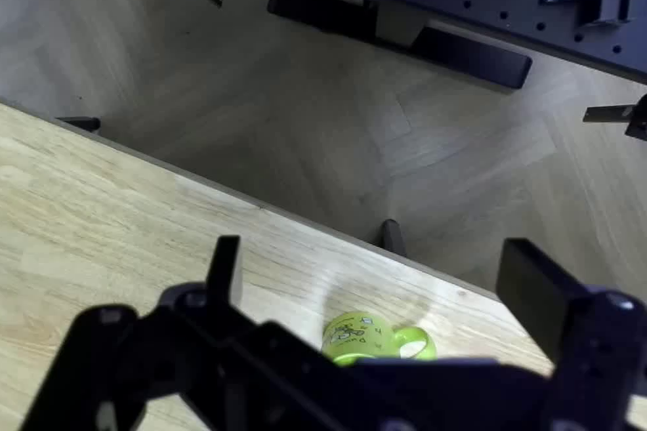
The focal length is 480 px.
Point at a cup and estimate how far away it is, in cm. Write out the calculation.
Pixel: (359, 338)
Edge pixels: (322, 339), (427, 332)
Apparent size = √((427 - 322)² + (339 - 332)²) = 105 px
True size ≈ 10.6 cm
Distance from the camera = focal length · true size / apparent size = 480 · 10.6 / 105 = 48.5 cm
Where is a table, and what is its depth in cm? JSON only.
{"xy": [24, 222], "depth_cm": 57.7}
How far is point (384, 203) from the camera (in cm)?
120.4
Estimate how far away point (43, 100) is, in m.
1.330
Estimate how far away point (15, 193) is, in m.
0.572
